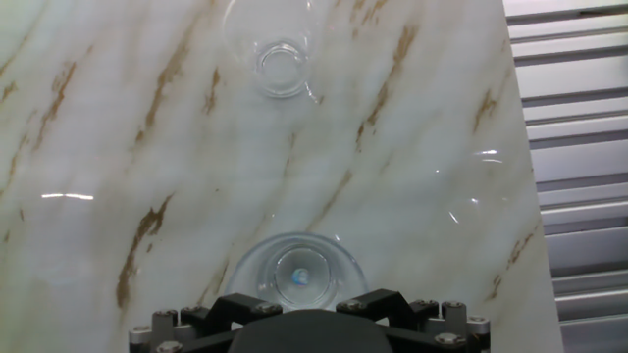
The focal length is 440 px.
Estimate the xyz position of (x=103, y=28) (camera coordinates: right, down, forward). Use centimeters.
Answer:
(-20.3, -13.7, 42.3)

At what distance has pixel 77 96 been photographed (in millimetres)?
419

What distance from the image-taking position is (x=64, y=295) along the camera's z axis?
0.405m

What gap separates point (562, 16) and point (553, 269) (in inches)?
9.40

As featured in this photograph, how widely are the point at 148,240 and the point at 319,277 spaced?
0.160 meters

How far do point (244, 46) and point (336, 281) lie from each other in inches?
9.23

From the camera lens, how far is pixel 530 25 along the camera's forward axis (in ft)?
1.390

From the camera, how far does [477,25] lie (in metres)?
0.422

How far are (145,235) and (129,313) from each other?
0.232ft

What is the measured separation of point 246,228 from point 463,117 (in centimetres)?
22.7

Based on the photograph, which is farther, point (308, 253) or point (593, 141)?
point (593, 141)

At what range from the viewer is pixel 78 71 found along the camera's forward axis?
42.1cm

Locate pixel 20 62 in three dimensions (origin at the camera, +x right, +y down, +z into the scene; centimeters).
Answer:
(-28.2, -10.5, 42.2)

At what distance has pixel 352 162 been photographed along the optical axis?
1.354 ft

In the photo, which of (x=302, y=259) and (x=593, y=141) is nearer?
(x=302, y=259)

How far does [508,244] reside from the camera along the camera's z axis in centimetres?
40.6

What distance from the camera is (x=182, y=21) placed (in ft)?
1.388

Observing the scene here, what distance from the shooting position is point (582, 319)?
15.94 inches

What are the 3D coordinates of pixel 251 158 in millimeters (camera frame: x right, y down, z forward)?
(-61, -13, 413)

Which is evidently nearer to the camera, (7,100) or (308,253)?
(308,253)

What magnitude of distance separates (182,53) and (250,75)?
68 mm
